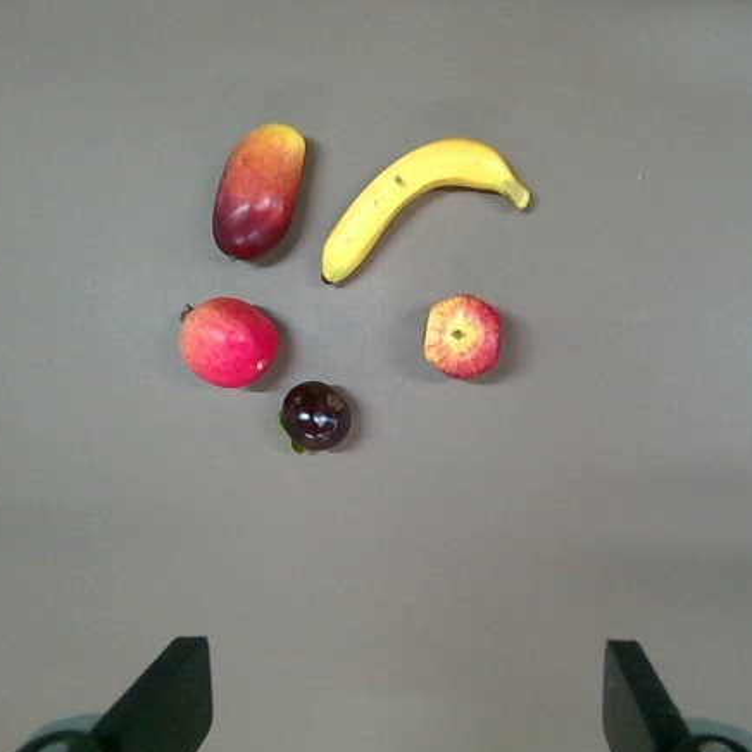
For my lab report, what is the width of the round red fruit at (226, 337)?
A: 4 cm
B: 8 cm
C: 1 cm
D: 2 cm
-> B
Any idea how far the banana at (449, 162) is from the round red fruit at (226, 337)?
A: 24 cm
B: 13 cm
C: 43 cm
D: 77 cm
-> A
